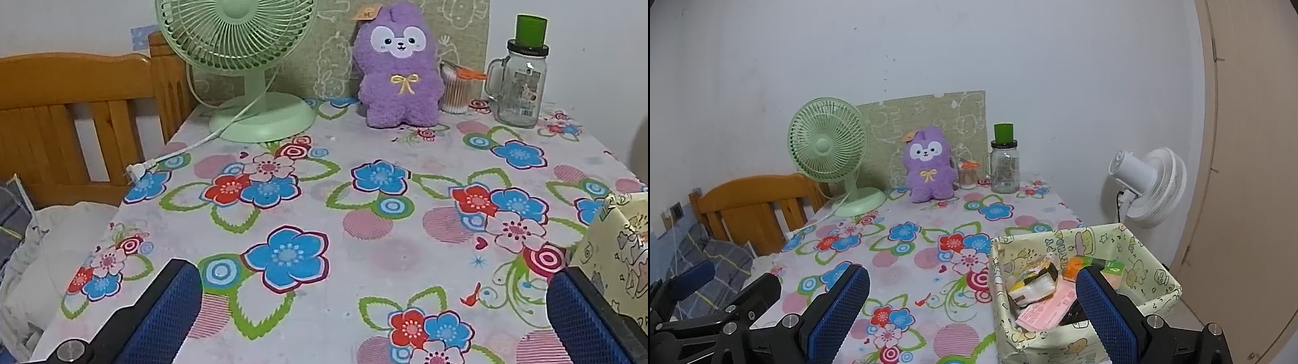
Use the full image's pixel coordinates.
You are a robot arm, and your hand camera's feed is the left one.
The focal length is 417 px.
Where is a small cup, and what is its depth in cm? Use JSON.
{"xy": [457, 92], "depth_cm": 72.5}
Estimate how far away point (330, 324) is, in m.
0.32
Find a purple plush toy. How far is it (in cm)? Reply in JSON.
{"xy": [399, 75], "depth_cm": 65.4}
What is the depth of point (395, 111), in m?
0.66
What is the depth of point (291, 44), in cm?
55.8
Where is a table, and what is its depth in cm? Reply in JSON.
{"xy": [301, 200], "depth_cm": 48.3}
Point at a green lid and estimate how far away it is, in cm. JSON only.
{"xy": [531, 31], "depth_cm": 63.4}
